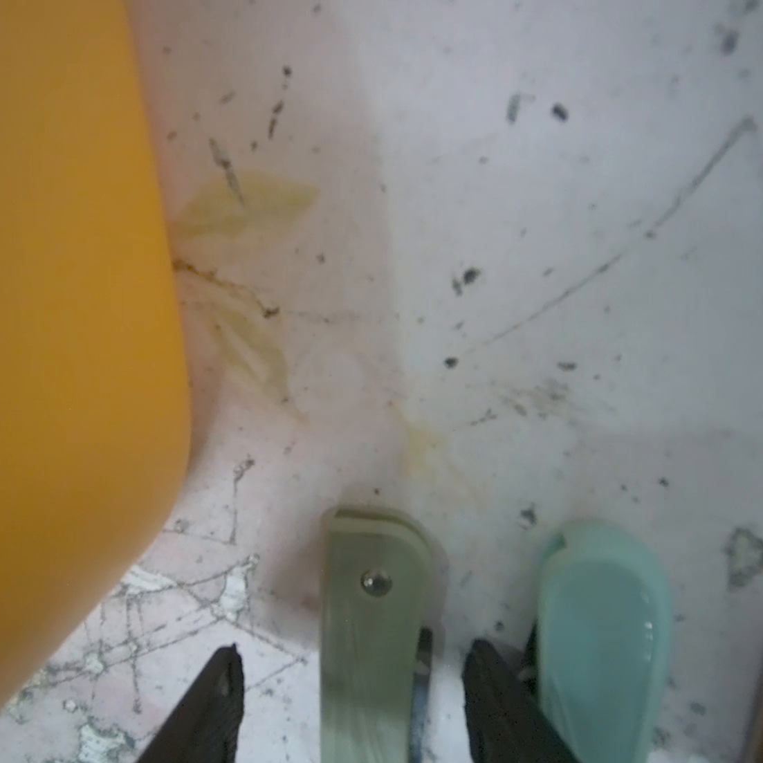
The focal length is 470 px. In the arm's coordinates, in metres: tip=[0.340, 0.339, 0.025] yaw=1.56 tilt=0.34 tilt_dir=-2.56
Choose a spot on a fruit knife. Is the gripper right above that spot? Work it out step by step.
Fruit knife: at (369, 683)
Spot straight below the gripper: (350, 673)
Error right in the picture ~ 0.004 m
Error up in the picture ~ -0.001 m
Picture right, in the arm's axes = (cos(yaw), sin(yaw)) = (cos(1.56), sin(1.56)) = (0.011, 1.000)
Picture up, in the arm's axes = (-sin(yaw), cos(yaw)) = (-1.000, 0.011)
Move = error right * picture right + error up * picture up = 0.004 * (0.011, 1.000) + (-0.001) * (-1.000, 0.011) = (0.001, 0.004) m
Target = tip + move = (0.340, 0.339) + (0.001, 0.004) = (0.341, 0.343) m
Distance to move = sqrt(0.001**2 + 0.004**2) = 0.004 m
Lined up (within 0.02 m)? 0.004 < 0.02, so yes
